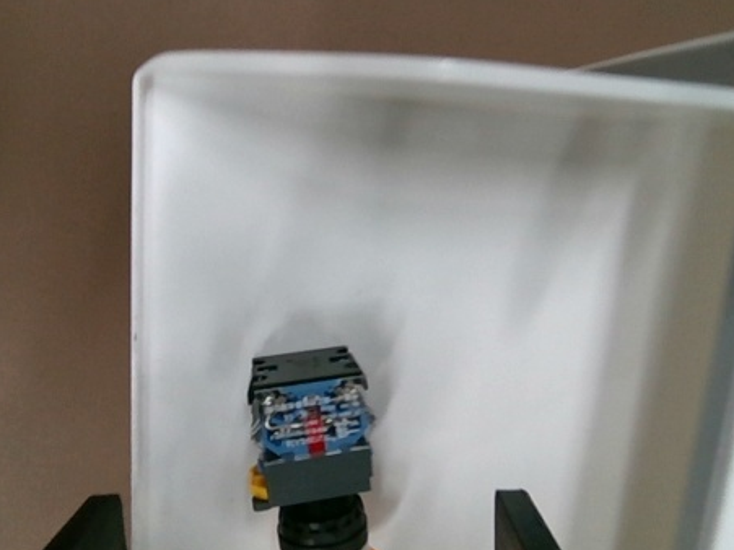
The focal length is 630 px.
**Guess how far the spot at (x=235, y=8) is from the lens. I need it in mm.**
383 millimeters

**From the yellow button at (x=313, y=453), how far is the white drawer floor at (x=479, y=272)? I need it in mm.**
82 millimeters

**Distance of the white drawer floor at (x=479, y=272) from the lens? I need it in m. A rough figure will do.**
0.22 meters

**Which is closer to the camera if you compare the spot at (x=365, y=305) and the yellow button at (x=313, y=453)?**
the yellow button at (x=313, y=453)

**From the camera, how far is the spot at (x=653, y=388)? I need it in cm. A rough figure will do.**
22 centimeters

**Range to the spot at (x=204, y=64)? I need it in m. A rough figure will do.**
0.16 meters

